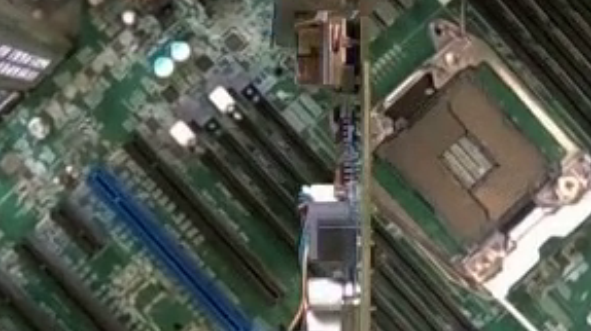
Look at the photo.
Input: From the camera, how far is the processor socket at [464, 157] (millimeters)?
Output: 332 mm.
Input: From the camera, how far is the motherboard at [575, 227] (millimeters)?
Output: 322 mm.
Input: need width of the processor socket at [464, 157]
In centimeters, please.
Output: 6.3 cm.
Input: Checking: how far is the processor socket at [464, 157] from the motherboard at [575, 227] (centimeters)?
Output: 5.1 cm.
